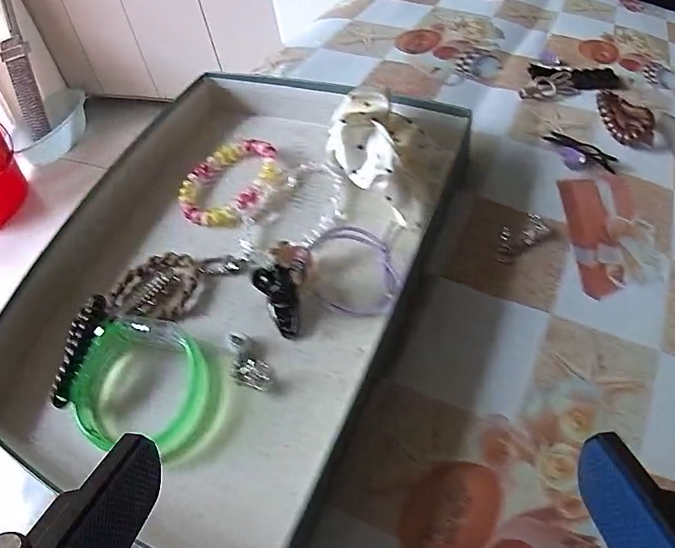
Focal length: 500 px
**Question:** For this image, determine the depth of point (50, 540). [inches] Spell it out.
**Answer:** Three inches.

**Question:** Any idea how far point (475, 140) is from point (452, 232) in inches? Spell it out.
**Answer:** Four inches.

**Question:** Tell me how far into the scene point (452, 232) sits, measured from the camera. [inches] Spell it out.
**Answer:** Eleven inches.

**Question:** Give me the depth of point (264, 475). [inches] Spell it out.
**Answer:** Eight inches.

**Question:** How much distance separates the camera from point (451, 510) in inches? Spell it out.
**Answer:** Seven inches.

**Question:** Estimate depth: point (475, 140). [inches] Spell it out.
**Answer:** Thirteen inches.

**Question:** How far is point (108, 372) from point (264, 475) in inches? Spell it out.
**Answer:** Four inches.

**Question:** the depth at point (599, 543) in inches? Spell it out.
**Answer:** Seven inches.

